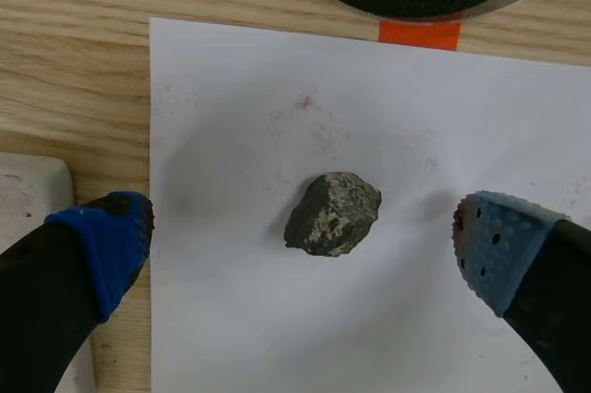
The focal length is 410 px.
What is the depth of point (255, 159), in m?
0.12
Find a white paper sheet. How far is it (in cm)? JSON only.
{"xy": [366, 349], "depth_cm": 14.6}
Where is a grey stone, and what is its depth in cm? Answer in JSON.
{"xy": [334, 215], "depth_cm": 10.1}
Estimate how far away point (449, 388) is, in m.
0.15
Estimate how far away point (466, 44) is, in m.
0.10
